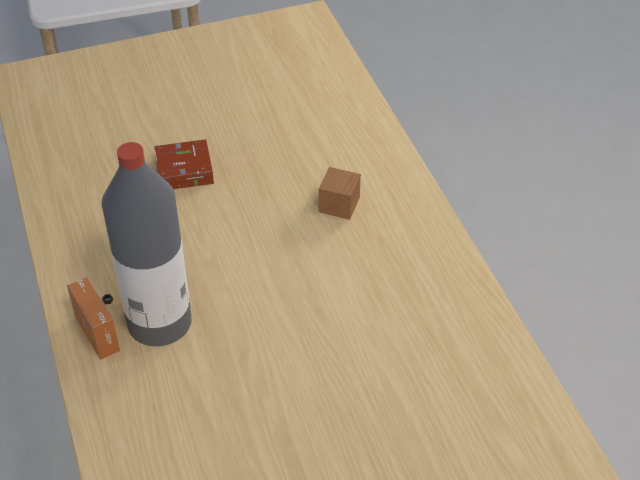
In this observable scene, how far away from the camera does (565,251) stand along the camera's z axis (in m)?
2.710

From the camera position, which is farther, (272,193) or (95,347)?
(272,193)

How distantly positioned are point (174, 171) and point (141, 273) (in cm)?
33.3

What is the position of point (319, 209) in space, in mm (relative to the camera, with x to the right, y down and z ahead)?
(-1, -46, 1561)

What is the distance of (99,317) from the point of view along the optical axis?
1.339 metres

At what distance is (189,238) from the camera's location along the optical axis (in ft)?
5.014

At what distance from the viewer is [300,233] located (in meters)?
1.536

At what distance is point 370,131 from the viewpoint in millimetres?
1692

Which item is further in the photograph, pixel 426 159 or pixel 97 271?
pixel 426 159

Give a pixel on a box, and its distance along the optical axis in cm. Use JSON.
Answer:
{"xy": [185, 164], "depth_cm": 159.6}

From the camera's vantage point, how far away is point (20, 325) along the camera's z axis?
2536 millimetres

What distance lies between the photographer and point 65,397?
1337 millimetres

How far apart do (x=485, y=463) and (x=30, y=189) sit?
2.632ft

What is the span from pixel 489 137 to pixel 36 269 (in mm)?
1802

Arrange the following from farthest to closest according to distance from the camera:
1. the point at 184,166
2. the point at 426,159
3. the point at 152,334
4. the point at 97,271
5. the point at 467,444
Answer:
the point at 426,159 → the point at 184,166 → the point at 97,271 → the point at 152,334 → the point at 467,444

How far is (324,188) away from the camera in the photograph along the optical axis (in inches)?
60.23

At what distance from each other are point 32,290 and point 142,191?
1.502 m

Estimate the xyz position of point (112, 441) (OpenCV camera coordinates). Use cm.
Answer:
(-25.7, 25.0, 129.3)
